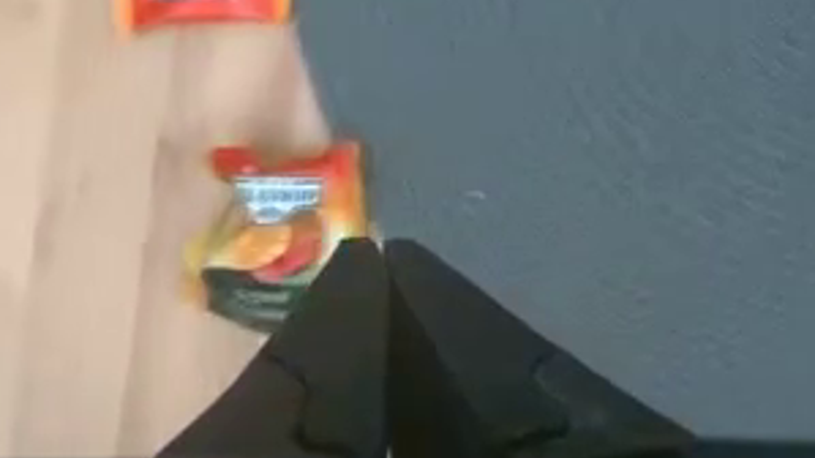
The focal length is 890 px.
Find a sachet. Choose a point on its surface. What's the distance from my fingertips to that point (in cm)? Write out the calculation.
Where the fingertips would meet: pixel (383, 279), depth ≈ 10.9 cm
Sachet: pixel (282, 230), depth ≈ 29.1 cm
Ahead = object depth − fingertip depth = 29.1 − 10.9 = 18.2 cm
Right of the fingertips ≈ -1.6 cm
Down from the fingertips ≈ 1.5 cm
Straight-line distance = √(ahead² + right² + down²) = √(18.2² + (-1.6)² + 1.5²) = 18.3 cm
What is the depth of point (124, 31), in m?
0.323
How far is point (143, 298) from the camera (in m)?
0.327
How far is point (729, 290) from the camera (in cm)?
26.4
